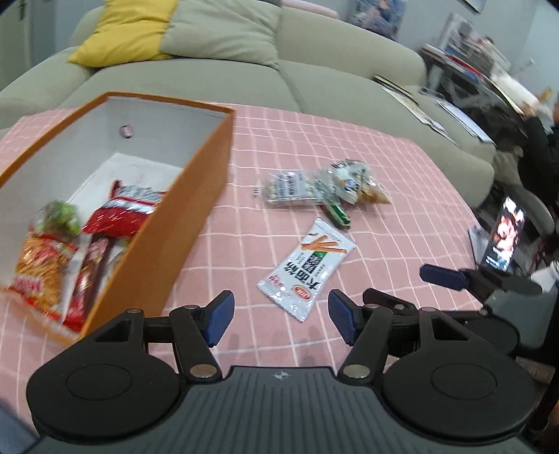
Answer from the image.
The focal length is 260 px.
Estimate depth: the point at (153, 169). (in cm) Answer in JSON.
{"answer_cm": 35.2}
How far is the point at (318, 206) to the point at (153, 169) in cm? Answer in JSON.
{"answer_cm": 25.5}
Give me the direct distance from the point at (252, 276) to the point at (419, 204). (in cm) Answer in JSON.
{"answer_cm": 36.2}
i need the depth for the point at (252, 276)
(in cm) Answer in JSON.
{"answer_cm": 28.5}
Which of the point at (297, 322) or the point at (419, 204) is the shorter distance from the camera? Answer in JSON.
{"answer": "point at (297, 322)"}
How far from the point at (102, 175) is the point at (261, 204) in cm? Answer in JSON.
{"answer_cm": 25.3}
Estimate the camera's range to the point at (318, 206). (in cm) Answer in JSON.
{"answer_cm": 38.2}
